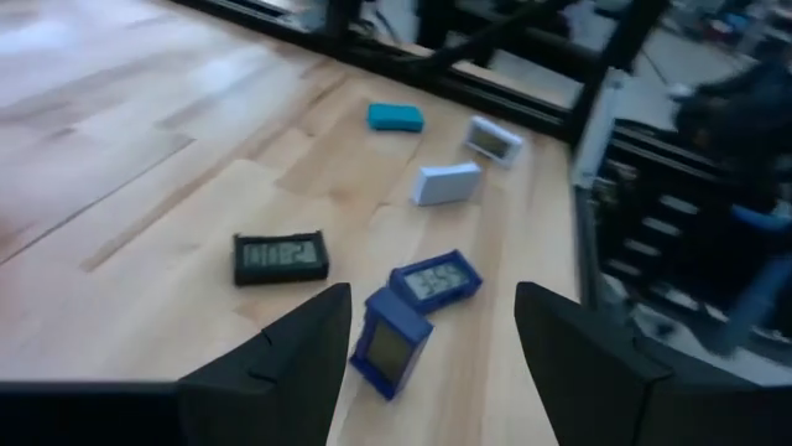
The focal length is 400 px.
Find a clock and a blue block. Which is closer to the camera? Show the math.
Clock: pixel (438, 280), depth: about 28.8 cm
Blue block: pixel (391, 117), depth: about 44.7 cm
Compare the depths: 28.8 < 44.7
Closer: clock
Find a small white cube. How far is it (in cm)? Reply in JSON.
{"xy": [447, 183], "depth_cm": 36.1}
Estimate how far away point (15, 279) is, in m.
0.226
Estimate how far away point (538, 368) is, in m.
0.092
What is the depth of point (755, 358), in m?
0.961
